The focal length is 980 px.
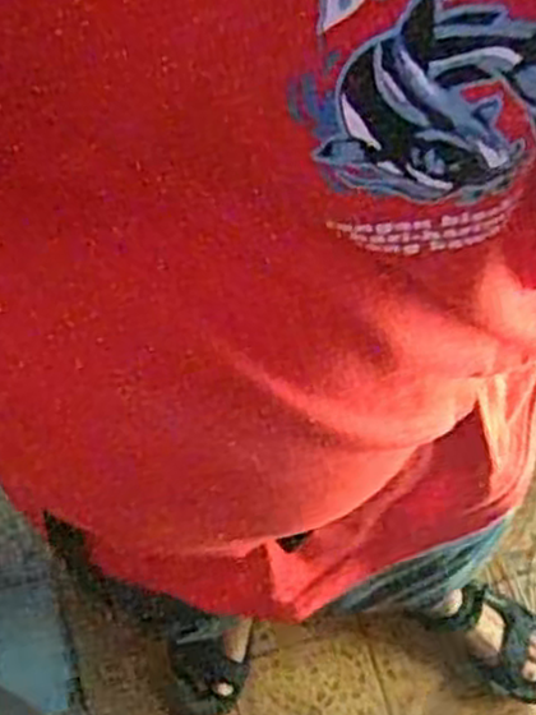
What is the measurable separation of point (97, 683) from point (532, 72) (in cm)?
124.0

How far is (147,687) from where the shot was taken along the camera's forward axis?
51.53 inches

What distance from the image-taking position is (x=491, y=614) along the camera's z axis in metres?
1.26

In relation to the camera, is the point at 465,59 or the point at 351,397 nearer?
the point at 465,59

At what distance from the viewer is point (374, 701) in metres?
1.29

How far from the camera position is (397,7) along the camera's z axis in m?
0.21

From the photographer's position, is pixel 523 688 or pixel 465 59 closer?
pixel 465 59

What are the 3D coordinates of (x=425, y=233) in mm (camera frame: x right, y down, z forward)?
(43, -34, 265)

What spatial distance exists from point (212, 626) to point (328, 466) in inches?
40.30

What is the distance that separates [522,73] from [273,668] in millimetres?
1199

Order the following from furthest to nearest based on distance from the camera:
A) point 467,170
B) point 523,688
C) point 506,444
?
point 523,688 → point 506,444 → point 467,170

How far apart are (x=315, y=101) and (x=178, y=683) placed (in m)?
1.20

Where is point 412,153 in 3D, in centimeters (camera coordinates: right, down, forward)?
(3.5, -4.9, 23.9)

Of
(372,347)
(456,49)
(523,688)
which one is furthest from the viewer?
(523,688)

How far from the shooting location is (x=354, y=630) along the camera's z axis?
4.343 feet

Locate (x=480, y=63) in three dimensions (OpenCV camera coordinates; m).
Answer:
(0.048, -0.066, 0.220)

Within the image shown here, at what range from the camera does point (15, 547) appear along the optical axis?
4.505ft

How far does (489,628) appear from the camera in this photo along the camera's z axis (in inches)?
49.73

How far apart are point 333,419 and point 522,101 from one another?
15.4cm

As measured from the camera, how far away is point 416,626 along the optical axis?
129.7 cm

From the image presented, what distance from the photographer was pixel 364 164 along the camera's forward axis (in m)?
0.24

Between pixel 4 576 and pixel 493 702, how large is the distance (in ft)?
2.26
